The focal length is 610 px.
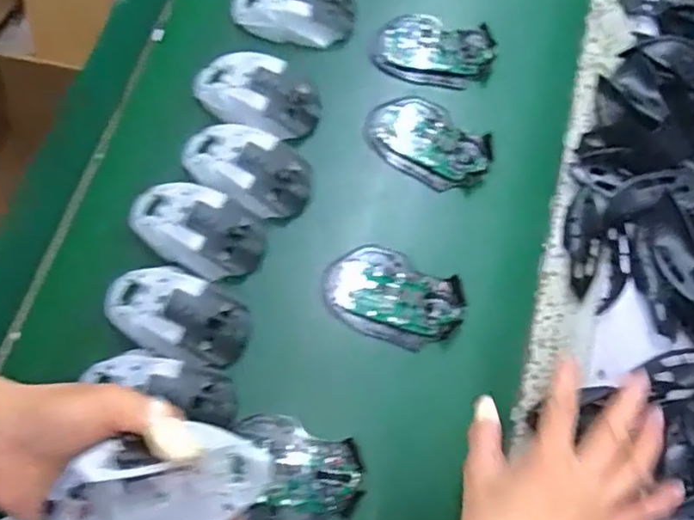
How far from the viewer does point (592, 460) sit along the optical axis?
1.150 feet

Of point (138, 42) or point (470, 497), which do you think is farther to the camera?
point (138, 42)

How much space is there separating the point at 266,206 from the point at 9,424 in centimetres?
26.5

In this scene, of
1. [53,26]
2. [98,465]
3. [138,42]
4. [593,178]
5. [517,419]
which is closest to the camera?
[98,465]

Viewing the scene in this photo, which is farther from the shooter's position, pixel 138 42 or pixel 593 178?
pixel 138 42

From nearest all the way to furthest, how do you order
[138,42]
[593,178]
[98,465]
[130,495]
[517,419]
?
[98,465]
[130,495]
[517,419]
[593,178]
[138,42]

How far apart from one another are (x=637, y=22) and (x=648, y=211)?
0.235 metres

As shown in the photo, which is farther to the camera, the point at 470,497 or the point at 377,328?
the point at 377,328

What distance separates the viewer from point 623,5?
2.051 feet

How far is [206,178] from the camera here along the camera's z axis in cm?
52.5

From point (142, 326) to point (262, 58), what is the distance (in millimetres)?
258

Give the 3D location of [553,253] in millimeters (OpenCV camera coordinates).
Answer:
(181, -5, 524)

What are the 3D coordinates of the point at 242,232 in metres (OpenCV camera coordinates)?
(-0.086, -0.022, 0.512)

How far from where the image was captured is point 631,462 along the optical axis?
0.352 metres

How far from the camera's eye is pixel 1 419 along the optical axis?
1.033ft

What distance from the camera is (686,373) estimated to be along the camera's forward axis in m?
0.479

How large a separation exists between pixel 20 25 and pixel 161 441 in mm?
1380

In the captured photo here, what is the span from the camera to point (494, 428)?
384 mm

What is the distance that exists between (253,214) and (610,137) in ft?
1.058

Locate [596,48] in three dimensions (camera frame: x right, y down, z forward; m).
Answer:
(0.248, -0.209, 0.598)

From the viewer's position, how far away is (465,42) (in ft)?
1.910

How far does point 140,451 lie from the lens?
31.5 centimetres

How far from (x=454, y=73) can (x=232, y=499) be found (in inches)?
16.94
